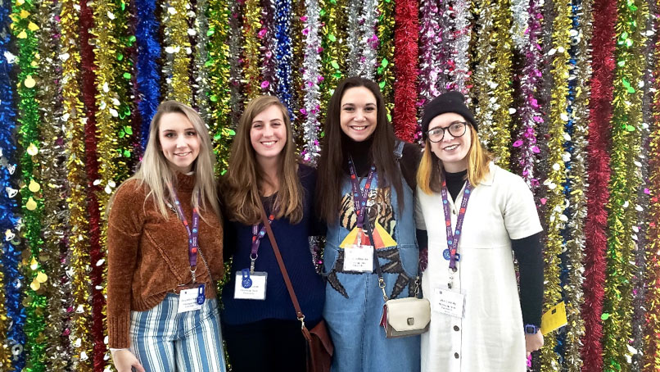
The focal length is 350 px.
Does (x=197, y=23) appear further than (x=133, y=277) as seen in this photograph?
Yes

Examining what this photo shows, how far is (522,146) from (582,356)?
1.53 meters

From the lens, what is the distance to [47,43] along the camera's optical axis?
2.03 metres

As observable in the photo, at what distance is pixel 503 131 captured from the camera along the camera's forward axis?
230 centimetres

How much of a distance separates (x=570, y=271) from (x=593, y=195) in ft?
1.80

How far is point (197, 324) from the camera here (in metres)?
1.58

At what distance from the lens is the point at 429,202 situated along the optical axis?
5.46ft

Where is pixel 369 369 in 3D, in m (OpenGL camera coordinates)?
(0.18, -0.85, -1.61)

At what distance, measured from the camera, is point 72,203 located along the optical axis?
6.79 feet

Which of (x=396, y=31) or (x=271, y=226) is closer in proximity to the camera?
(x=271, y=226)

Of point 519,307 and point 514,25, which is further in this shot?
point 514,25

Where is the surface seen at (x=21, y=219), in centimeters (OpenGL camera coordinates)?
(-179, -19, -201)

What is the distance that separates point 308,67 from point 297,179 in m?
0.91

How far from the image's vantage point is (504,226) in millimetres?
1522

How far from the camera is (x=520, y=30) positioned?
227 cm

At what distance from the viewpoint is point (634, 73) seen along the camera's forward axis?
7.83ft

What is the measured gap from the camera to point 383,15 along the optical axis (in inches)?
91.1

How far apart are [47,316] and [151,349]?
108cm

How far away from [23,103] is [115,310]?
143 centimetres

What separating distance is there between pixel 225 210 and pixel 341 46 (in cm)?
134

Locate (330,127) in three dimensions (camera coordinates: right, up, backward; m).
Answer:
(0.00, 0.30, -1.80)
